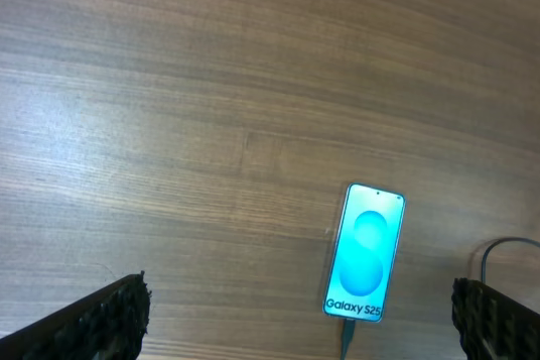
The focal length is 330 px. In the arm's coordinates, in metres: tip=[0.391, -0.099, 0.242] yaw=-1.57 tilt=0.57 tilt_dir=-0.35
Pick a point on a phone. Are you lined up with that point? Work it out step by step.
Phone: pixel (374, 205)
Where the gripper would land: (252, 229)
Offset right in the image ≈ 0.134 m
Offset up in the image ≈ 0.027 m
Image right, in the arm's axes = (cos(yaw), sin(yaw)) = (cos(-1.57), sin(-1.57)) = (0.001, -1.000)
Image up, in the arm's axes = (-sin(yaw), cos(yaw)) = (1.000, 0.001)
Move = offset right * image right + offset up * image up = 0.134 * (0.001, -1.000) + 0.027 * (1.000, 0.001) = (0.027, -0.134) m
New position = tip + move = (0.391, -0.099) + (0.027, -0.134) = (0.418, -0.233) m
Distance to move = sqrt(0.027^2 + (-0.134)^2) = 0.137 m
Lined up (within 0.02 m)? 0.137 >= 0.02, so no
